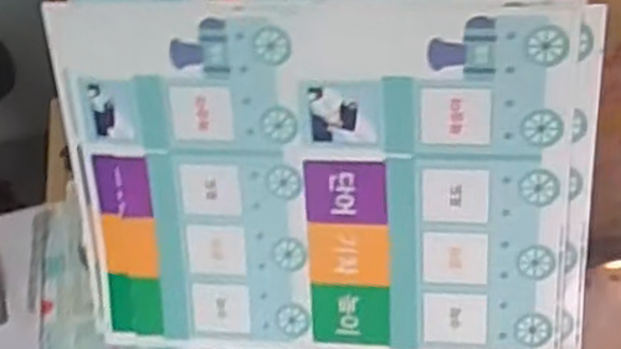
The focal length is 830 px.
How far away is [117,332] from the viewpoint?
980 mm

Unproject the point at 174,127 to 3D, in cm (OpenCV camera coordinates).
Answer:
(-14.4, -5.0, 87.4)

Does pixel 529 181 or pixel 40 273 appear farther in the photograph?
pixel 40 273

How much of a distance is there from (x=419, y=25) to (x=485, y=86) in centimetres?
8.7

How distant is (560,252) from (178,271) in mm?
418

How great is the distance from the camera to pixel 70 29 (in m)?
0.853

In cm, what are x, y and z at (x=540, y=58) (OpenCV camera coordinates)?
(21.6, -10.8, 76.8)

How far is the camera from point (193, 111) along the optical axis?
86.1 cm

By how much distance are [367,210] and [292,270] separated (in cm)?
11.4

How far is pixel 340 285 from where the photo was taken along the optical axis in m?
0.910

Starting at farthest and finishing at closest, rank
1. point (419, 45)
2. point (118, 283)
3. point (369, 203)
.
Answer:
point (118, 283) > point (369, 203) > point (419, 45)

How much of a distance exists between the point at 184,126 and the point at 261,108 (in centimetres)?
8.7

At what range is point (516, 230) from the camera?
0.860 meters

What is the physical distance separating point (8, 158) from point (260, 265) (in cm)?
92.8

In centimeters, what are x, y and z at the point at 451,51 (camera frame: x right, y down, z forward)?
(13.4, -11.7, 78.3)

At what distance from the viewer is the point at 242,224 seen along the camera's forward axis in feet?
2.976

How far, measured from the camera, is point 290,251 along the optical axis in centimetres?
91.1

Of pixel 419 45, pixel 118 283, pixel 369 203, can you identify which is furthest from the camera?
pixel 118 283

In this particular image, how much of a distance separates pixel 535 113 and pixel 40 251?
656 millimetres

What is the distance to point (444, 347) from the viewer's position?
0.922 metres

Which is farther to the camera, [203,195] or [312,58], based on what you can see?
[203,195]

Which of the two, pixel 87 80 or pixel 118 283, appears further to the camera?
pixel 118 283

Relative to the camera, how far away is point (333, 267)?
899 mm
